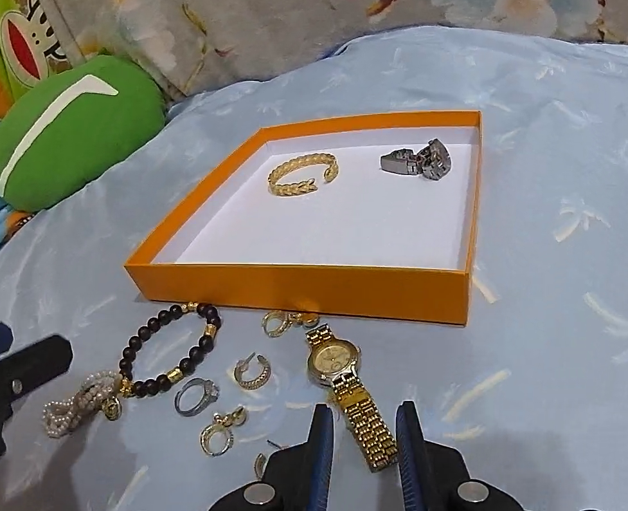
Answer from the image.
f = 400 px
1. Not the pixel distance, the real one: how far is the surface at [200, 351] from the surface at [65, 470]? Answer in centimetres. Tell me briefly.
A string stretched from the surface at [200, 351] to the surface at [65, 470] would measure 10.6 cm.
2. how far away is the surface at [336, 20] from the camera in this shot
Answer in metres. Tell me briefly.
In this image, the depth of the surface at [336, 20] is roughly 0.509 m.
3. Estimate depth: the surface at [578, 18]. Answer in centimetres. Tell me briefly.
From the lens, the surface at [578, 18] is about 37.0 cm away.
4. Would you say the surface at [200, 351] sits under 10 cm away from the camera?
no
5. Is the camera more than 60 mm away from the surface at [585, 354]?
yes
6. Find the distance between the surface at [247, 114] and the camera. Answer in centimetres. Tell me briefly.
Relative to the camera, the surface at [247, 114] sits at a depth of 49.6 cm.
